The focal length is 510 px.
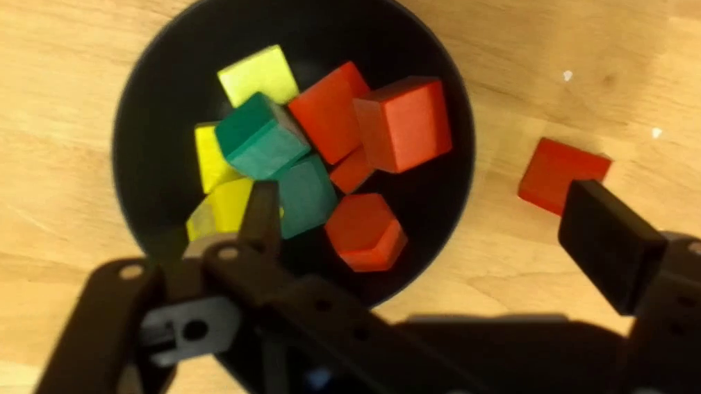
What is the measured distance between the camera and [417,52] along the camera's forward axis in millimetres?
251

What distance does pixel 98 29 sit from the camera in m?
0.284

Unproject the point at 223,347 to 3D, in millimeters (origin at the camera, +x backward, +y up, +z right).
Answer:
(-112, -34, -28)

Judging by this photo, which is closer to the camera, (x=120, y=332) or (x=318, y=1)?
(x=120, y=332)

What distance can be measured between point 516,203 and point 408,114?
0.403 feet

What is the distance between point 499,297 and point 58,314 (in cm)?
28.7

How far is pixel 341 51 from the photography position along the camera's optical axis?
286mm

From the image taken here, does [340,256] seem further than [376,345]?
Yes

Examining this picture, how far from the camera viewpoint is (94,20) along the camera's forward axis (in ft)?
0.928

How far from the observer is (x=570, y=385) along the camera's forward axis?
81 millimetres

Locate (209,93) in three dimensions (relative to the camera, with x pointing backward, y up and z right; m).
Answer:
(-0.280, 0.057, -0.079)

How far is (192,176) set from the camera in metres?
0.287

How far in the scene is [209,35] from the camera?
252 mm

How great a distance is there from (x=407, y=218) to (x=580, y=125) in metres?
0.128

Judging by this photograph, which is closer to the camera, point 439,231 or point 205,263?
point 205,263

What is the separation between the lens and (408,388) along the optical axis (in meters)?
0.072

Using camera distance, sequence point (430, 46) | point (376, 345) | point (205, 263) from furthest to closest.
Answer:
point (430, 46)
point (205, 263)
point (376, 345)

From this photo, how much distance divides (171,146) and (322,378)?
0.218 metres

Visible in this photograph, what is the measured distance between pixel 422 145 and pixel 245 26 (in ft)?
0.366

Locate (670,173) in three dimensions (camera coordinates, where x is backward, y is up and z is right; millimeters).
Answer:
(-339, 15, 205)

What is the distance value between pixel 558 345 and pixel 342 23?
0.721ft

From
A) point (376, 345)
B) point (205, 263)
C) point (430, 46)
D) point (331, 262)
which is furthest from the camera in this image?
point (331, 262)

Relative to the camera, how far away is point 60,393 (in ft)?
0.244
